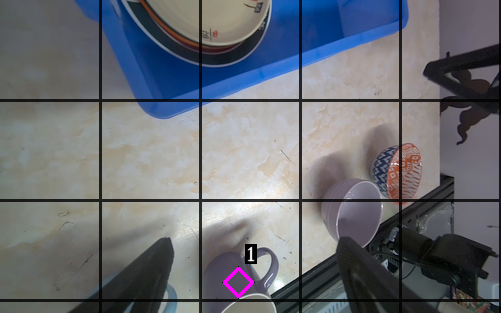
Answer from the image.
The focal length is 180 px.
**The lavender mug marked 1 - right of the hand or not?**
no

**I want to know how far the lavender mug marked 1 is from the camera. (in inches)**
9 inches

